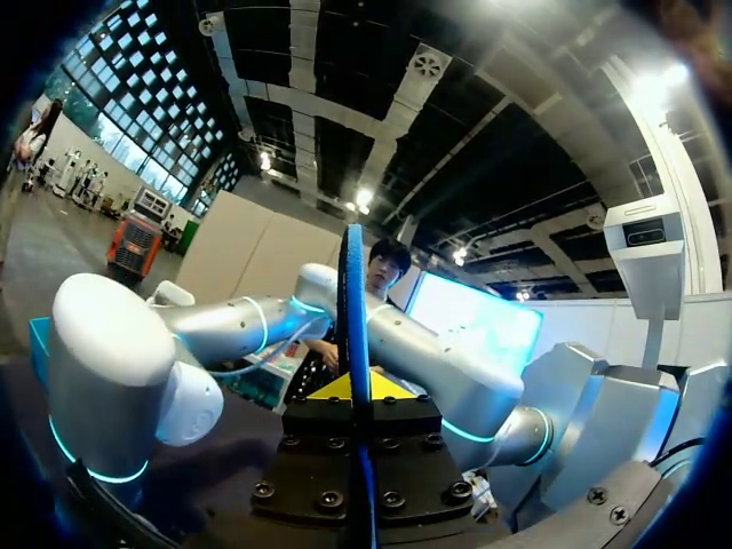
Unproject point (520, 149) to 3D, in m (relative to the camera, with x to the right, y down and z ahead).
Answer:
(3.630, -3.033, 4.111)

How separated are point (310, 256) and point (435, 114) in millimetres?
4861

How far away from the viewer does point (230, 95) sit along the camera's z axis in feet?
17.872

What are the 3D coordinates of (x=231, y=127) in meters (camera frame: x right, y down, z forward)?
(-5.101, -5.895, 6.916)

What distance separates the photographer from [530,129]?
11.686 ft

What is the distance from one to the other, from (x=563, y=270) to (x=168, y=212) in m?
10.194

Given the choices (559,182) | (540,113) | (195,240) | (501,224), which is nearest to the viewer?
(195,240)

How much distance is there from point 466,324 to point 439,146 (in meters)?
5.279

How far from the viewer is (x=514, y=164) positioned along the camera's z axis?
14.896ft

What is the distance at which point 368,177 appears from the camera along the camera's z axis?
7.294 m

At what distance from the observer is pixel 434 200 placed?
6.935m

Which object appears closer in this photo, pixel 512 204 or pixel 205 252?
pixel 205 252

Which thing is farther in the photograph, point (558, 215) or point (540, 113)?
point (558, 215)

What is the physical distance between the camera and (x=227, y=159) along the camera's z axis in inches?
303.78

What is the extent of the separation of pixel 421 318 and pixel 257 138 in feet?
29.368

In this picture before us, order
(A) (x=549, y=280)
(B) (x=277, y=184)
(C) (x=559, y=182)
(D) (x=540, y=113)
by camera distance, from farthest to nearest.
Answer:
(B) (x=277, y=184) > (A) (x=549, y=280) > (C) (x=559, y=182) > (D) (x=540, y=113)

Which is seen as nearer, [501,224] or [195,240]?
[195,240]

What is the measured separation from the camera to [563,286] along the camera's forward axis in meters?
6.411

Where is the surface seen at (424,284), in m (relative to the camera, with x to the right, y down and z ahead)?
(0.505, 0.032, 1.965)

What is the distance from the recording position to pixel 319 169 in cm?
785.5

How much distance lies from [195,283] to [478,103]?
236.97 inches

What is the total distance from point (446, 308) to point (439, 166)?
5343 mm

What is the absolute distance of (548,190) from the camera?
14.675ft
